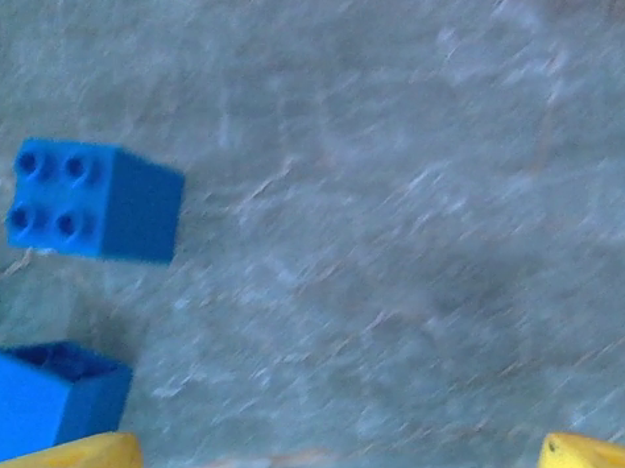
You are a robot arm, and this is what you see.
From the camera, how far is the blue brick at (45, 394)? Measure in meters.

That's 0.152 m.

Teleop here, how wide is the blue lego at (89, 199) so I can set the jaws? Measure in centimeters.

It measures about 3.1 cm.

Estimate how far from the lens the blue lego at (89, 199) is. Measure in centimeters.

Looks like 14.3 cm.

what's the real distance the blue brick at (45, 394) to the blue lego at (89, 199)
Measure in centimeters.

Roughly 6.0 cm in a straight line.

